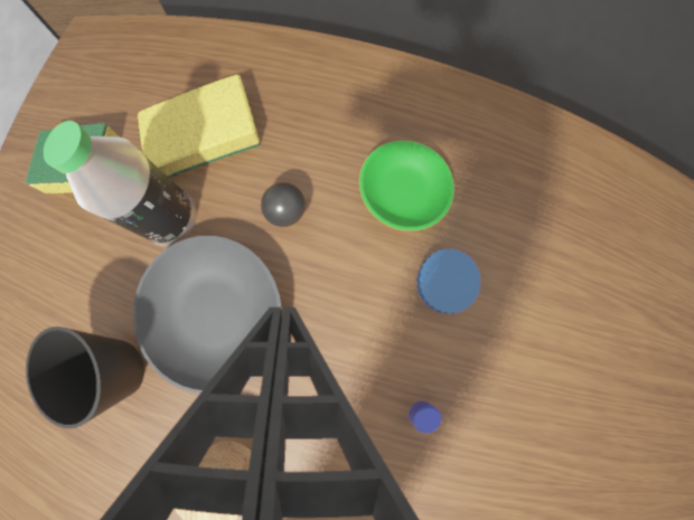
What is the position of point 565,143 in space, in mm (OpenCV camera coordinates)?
(247, -129, 378)

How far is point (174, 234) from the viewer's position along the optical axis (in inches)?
12.77

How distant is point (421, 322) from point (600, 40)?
49.9 cm

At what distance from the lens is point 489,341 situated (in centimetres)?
34.1

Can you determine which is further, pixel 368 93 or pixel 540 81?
pixel 540 81

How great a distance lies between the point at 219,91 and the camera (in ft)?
1.121

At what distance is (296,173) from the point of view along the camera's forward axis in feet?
1.187

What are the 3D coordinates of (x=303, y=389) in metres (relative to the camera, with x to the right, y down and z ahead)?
(-0.037, 0.115, 0.330)

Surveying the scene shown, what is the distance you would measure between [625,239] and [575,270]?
0.278 ft

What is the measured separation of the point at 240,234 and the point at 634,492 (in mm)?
533

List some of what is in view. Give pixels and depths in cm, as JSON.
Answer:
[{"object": "cup", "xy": [74, 375], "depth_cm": 28.6}, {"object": "cylinder", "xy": [424, 416], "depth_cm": 30.2}, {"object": "sponge", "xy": [198, 126], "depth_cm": 33.5}, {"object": "ball", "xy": [282, 204], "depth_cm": 31.6}, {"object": "bottle", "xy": [121, 185], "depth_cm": 22.3}, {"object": "cap", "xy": [448, 281], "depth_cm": 33.4}]

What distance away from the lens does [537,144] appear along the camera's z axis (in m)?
0.376

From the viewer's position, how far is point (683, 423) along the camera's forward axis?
12.92 inches

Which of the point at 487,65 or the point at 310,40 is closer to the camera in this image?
the point at 310,40

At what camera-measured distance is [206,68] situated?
0.381 meters

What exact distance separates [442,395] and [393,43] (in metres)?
0.572

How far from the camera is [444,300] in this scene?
0.331m
